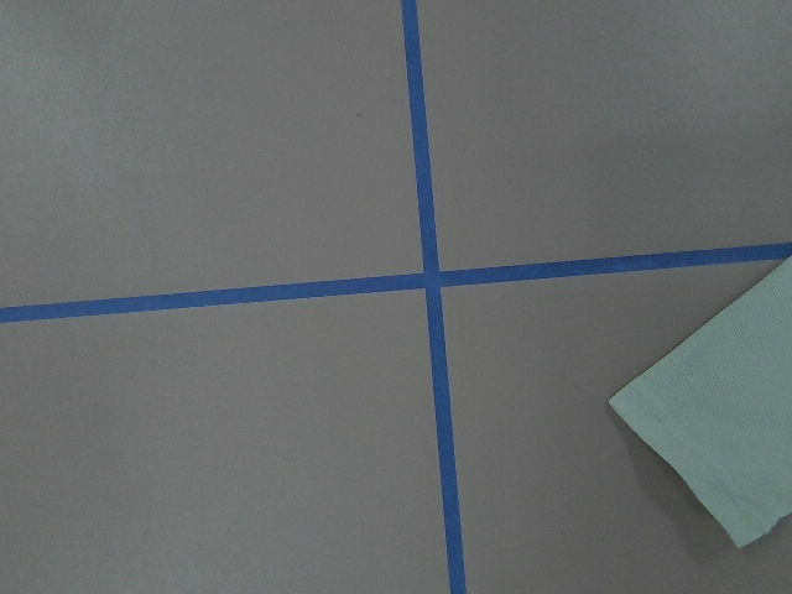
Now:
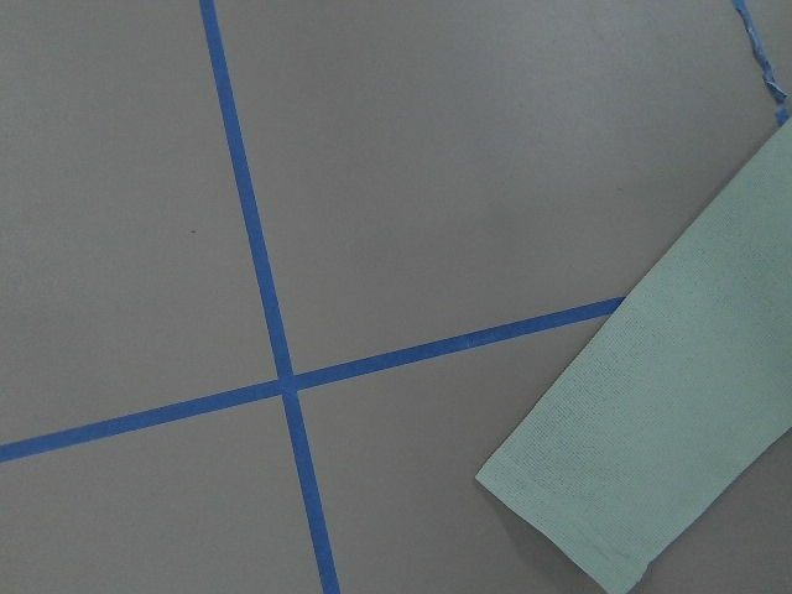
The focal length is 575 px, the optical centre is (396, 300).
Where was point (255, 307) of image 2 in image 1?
[410, 199]
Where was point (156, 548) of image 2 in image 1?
[292, 411]
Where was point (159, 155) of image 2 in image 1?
[334, 34]
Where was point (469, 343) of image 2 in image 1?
[624, 266]
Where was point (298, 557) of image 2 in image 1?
[422, 444]
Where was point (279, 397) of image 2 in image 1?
[422, 291]
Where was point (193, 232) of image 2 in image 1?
[359, 116]
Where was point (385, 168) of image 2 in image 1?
[562, 71]
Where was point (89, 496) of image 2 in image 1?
[238, 354]
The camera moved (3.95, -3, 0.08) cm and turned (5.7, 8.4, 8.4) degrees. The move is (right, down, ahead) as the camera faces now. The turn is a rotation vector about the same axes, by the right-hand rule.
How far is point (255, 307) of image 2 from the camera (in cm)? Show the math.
Same point in image 1: (410, 199)
Lens distortion: small
Without the rotation = (410, 199) rotated by (-5.7, -8.4, -8.4) degrees = (315, 262)
Shift in x = 315 − 255 = 60 px
Pixels from centre = 315 − 396 = -81 px
Depth = (focal length × move right − pixels from centre × move ahead) ÷ shift = (575 × 3.95 − (-81) × 0.08) ÷ 60 = (2271.25 − (-6.48)) ÷ 60 = 2277.73 ÷ 60 = 38.0 cm
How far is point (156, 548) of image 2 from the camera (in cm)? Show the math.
Same point in image 1: (292, 411)
Lens distortion: small
Without the rotation = (292, 411) rotated by (-5.7, -8.4, -8.4) degrees = (221, 498)
Shift in x = 221 − 156 = 65 px
Pixels from centre = 221 − 396 = -175 px
Depth = (focal length × move right − pixels from centre × move ahead) ÷ shift = (575 × 3.95 − (-175) × 0.08) ÷ 65 = (2271.25 − (-14)) ÷ 65 = 2285.25 ÷ 65 = 35.2 cm
